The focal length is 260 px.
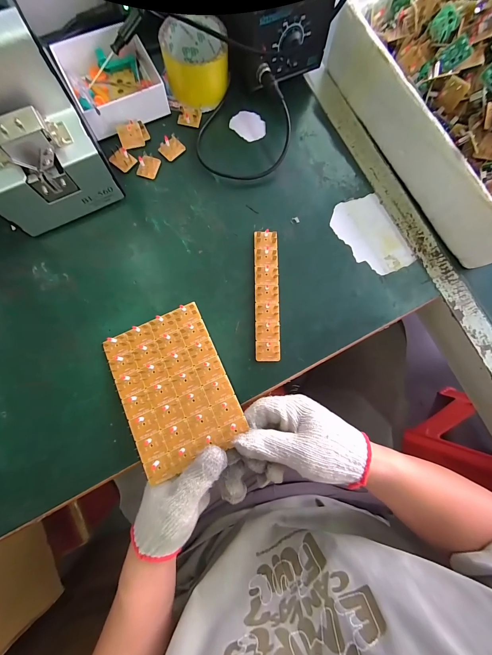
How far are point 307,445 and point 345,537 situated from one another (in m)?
0.15

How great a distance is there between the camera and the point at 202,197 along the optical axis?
351 millimetres

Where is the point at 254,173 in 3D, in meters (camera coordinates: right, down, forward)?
(0.012, -0.210, 0.361)

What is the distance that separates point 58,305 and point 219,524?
1.208ft

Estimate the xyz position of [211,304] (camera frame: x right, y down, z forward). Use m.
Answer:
(-0.043, -0.029, 0.328)

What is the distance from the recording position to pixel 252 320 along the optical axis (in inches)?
12.78

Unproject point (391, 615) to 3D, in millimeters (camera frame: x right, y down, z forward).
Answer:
(114, 225, 207)

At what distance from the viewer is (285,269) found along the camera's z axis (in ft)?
1.10

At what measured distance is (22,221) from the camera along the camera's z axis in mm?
299

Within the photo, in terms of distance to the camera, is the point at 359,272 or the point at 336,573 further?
the point at 359,272

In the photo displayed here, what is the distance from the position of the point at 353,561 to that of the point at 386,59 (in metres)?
0.56

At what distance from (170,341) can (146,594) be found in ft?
0.87

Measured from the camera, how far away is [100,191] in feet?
1.02

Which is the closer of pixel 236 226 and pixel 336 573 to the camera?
pixel 336 573

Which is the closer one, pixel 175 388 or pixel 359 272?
pixel 175 388

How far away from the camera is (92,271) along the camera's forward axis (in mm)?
328

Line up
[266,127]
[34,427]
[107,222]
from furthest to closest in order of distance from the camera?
[266,127] > [107,222] > [34,427]

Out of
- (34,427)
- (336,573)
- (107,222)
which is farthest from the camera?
(107,222)

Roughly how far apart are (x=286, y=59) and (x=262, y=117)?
6.7 centimetres

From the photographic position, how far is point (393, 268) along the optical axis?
355mm

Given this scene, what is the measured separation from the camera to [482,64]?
30.1 centimetres

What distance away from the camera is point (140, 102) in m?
0.34

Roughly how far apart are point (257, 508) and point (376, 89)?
23.05 inches
